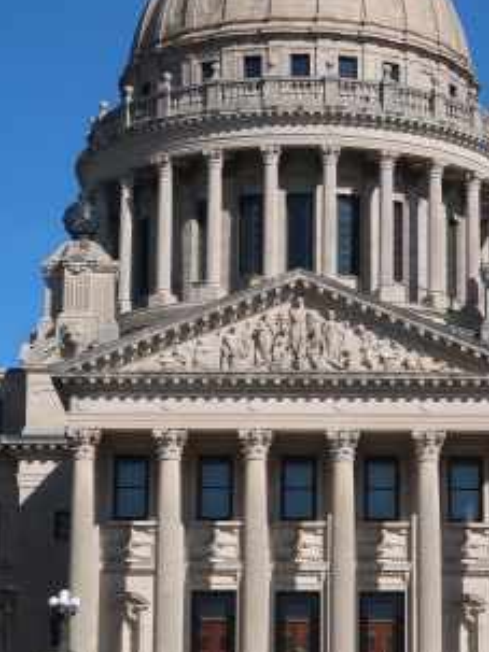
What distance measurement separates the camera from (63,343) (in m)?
76.3

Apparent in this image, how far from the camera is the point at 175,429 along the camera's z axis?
2654 inches

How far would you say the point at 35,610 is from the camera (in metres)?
76.0

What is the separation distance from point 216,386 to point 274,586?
7387mm

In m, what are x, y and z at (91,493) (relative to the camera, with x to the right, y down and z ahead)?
(-5.21, 5.72, 67.73)

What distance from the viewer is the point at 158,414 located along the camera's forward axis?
2662 inches

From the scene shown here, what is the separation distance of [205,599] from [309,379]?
8734mm

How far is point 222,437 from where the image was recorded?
6834cm

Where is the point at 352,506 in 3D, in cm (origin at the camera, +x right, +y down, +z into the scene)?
(366, 616, 6744)

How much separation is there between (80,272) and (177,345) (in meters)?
11.7

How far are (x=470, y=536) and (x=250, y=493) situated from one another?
812cm

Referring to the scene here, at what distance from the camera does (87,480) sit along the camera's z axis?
6762cm

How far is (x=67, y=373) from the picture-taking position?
67.1m

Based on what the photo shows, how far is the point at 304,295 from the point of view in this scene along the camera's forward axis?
6923cm

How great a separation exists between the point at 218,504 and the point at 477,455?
9281 millimetres

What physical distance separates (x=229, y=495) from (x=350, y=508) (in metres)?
4.96

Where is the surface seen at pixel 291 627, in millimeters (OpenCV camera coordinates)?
(1654, 10552, 69233)

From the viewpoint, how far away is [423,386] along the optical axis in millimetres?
67438
